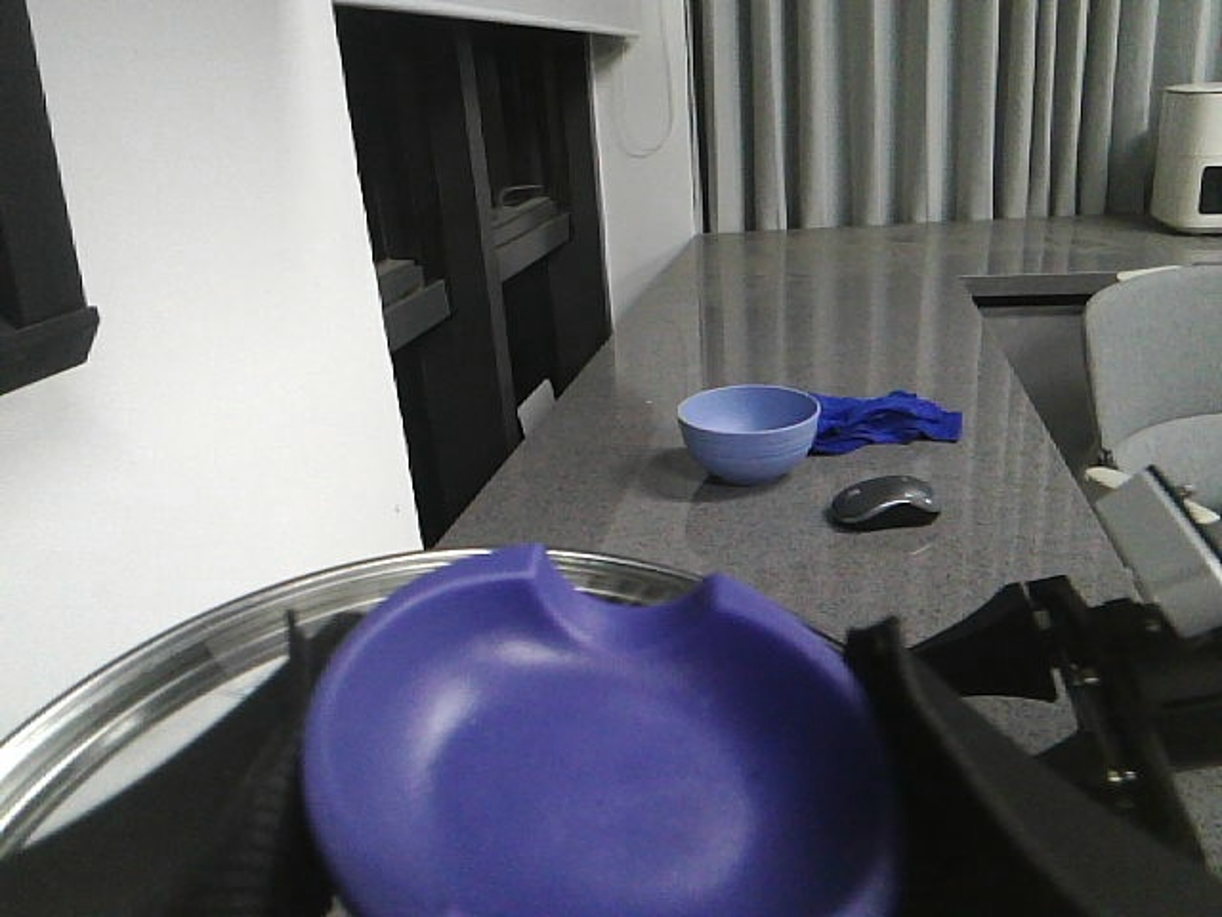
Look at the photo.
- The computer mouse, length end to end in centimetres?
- The object referred to as the computer mouse is roughly 9.1 centimeters long.
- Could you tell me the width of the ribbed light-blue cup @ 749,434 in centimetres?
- The span of the ribbed light-blue cup @ 749,434 from edge to edge is 12.9 centimeters.
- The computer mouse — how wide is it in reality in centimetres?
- A gripper closing on the computer mouse needs an opening of about 4.5 centimeters.
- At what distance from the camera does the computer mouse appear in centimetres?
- The computer mouse lies at roughly 83.2 centimeters from the camera.
